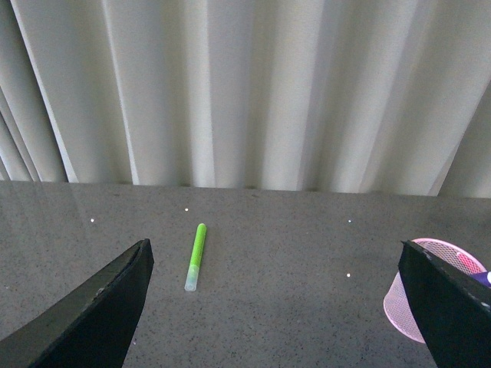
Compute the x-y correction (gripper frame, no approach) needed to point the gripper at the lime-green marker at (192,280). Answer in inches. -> Left: 3.3 in, down: 10.2 in
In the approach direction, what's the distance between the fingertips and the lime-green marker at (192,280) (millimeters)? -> 232 mm
